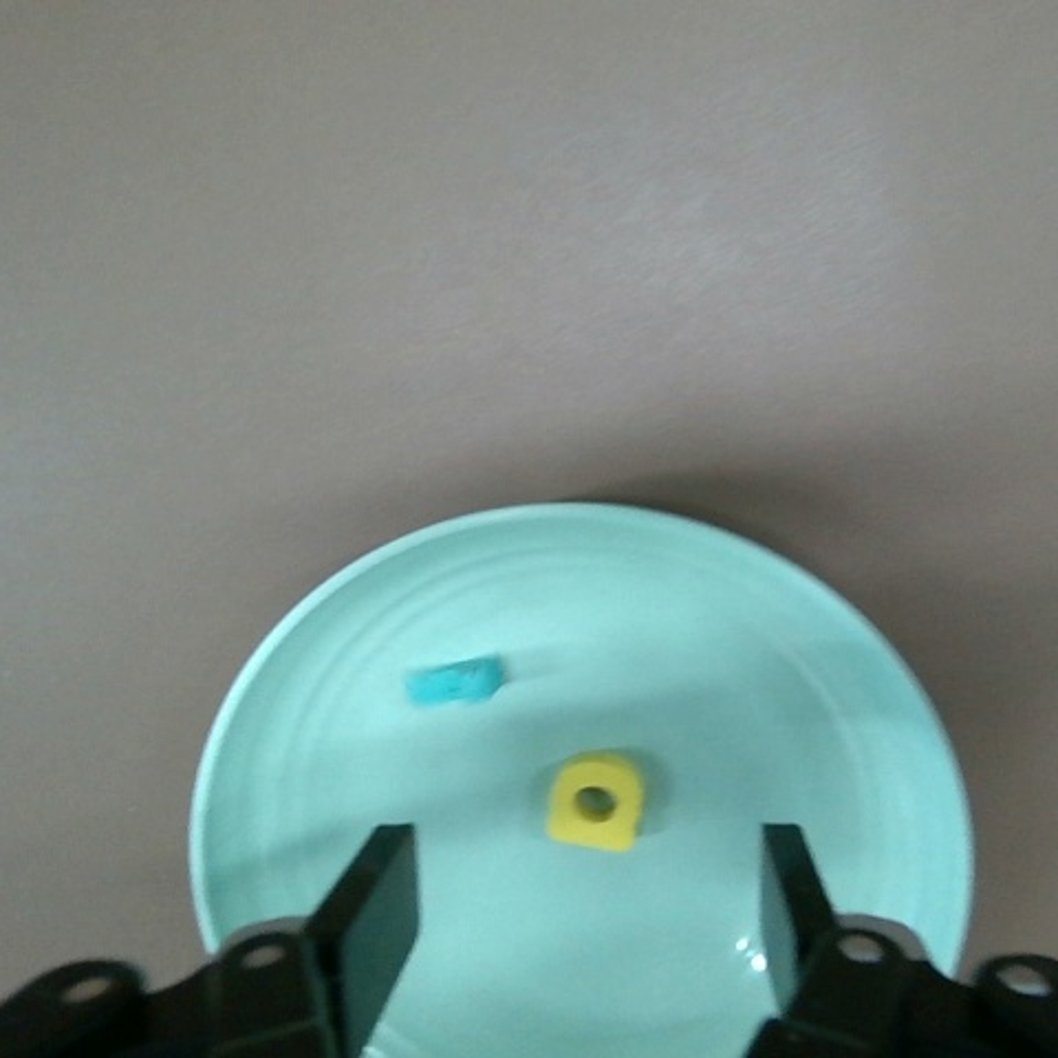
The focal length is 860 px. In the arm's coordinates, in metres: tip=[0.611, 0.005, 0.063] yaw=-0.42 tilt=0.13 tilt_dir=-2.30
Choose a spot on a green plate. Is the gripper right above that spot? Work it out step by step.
Green plate: pixel (657, 638)
Going straight down, the gripper lands at: (611, 725)
Offset right in the image ≈ 0.013 m
Offset up in the image ≈ 0.024 m
Image right, in the arm's axes = (cos(yaw), sin(yaw)) = (cos(-0.42), sin(-0.42)) = (0.913, -0.408)
Image up, in the arm's axes = (-sin(yaw), cos(yaw)) = (0.408, 0.913)
Move = offset right * image right + offset up * image up = 0.013 * (0.913, -0.408) + 0.024 * (0.408, 0.913) = (0.022, 0.017) m
Goal = tip + move = (0.611, 0.005) + (0.022, 0.017) = (0.633, 0.022) m
Length of the move = sqrt(0.022^2 + 0.017^2) = 0.028 m
Lined up (within 0.02 m)? 0.028 >= 0.02, so no
